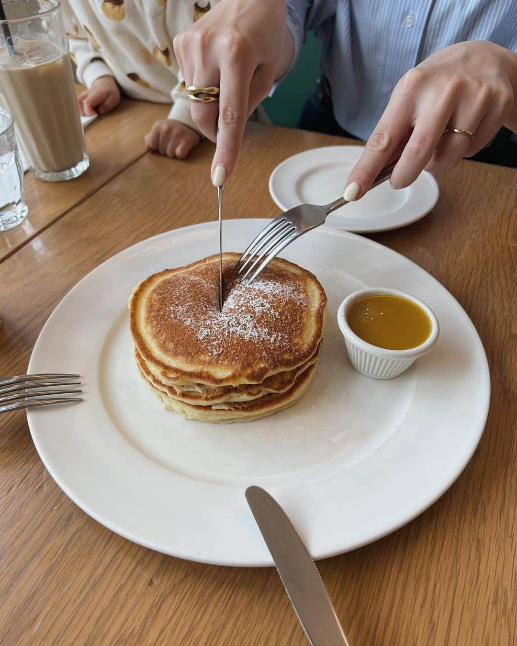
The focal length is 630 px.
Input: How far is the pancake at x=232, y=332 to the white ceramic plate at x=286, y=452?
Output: roughly 79 millimetres
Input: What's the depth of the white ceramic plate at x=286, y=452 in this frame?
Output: roughly 374 millimetres
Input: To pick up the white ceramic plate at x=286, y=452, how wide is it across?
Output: roughly 273 millimetres
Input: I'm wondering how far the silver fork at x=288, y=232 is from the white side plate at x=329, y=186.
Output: roughly 145 millimetres
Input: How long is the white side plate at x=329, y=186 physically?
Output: roughly 141 millimetres
